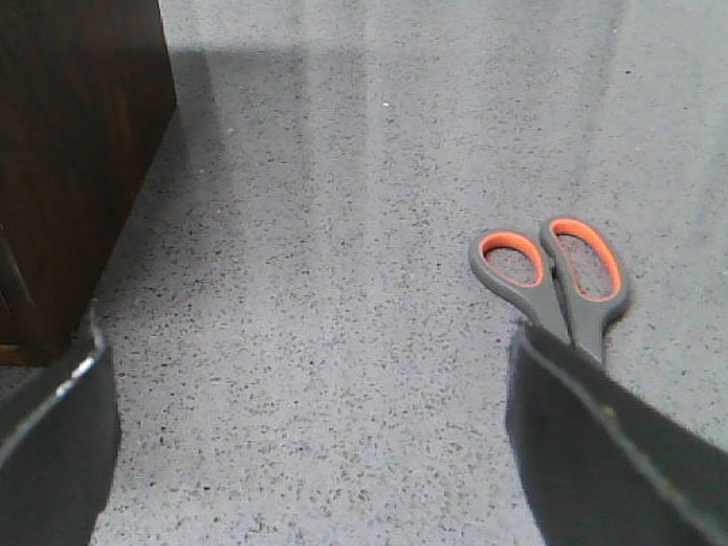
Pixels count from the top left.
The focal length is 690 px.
The scissors measures 7.8 cm across.
